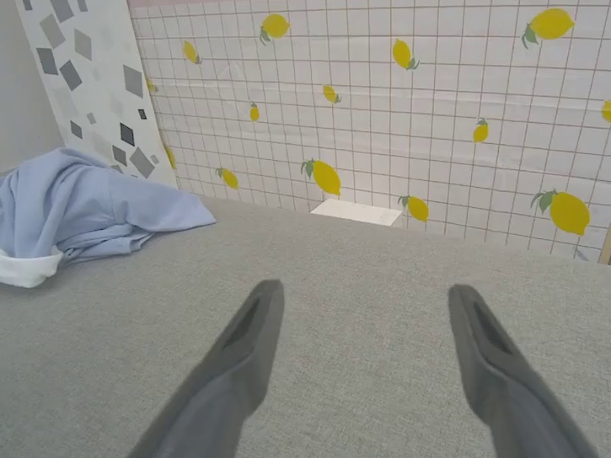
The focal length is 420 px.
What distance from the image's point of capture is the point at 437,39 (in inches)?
32.57

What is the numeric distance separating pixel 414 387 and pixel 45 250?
14.80 inches

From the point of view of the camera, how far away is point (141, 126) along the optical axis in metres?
1.396

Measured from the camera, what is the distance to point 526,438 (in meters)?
0.062

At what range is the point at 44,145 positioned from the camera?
1.992 m

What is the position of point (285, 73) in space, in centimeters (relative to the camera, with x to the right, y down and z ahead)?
(-4.3, -37.5, 104.1)

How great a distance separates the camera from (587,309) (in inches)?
12.97

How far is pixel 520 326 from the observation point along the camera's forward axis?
1.043 ft

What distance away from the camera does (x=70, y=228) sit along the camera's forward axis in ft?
1.554

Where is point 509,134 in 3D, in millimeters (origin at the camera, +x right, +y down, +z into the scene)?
(423, -197, 829)

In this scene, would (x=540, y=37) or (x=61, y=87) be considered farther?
(x=61, y=87)

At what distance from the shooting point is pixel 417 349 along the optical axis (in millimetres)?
306

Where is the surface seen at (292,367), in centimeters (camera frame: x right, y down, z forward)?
(-0.8, 10.3, 30.6)

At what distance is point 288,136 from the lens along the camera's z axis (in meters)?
1.119

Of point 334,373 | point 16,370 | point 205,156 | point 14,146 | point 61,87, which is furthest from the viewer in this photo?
point 14,146

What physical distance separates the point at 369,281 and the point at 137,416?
21.9cm

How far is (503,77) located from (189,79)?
0.822 meters

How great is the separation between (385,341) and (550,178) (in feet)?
2.294

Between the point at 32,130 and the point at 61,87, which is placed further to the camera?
the point at 32,130

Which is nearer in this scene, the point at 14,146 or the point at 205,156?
the point at 205,156

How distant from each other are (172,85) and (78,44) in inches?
14.70

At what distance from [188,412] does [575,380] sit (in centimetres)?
29.1

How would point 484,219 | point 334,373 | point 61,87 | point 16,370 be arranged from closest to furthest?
point 334,373, point 16,370, point 484,219, point 61,87
